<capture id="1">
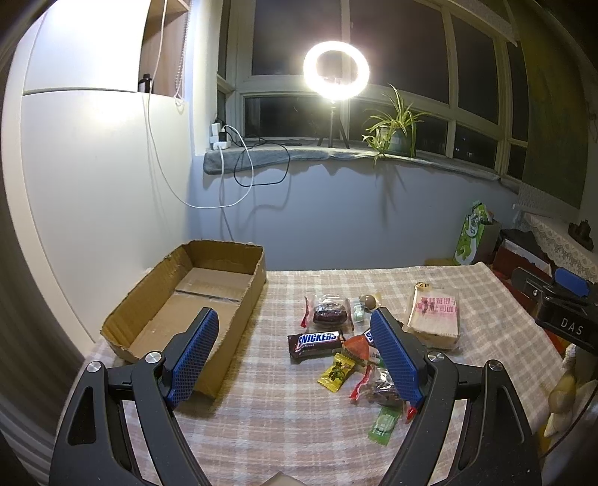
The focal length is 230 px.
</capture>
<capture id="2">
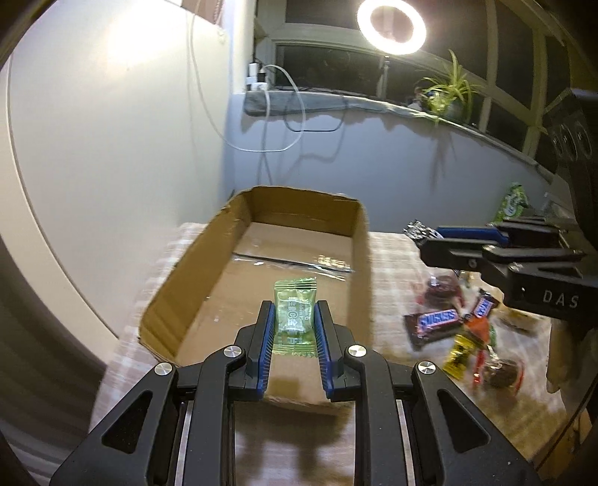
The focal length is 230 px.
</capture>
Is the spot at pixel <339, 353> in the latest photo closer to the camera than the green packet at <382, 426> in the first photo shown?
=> yes
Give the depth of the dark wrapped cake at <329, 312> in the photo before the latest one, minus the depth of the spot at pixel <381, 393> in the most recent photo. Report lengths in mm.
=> 255 mm
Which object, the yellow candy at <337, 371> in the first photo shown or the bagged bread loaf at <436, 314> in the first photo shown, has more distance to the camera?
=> the bagged bread loaf
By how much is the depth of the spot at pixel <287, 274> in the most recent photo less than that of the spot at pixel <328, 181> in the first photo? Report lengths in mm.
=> 499 mm
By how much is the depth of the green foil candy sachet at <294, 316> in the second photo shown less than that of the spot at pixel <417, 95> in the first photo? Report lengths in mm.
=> 1096 mm
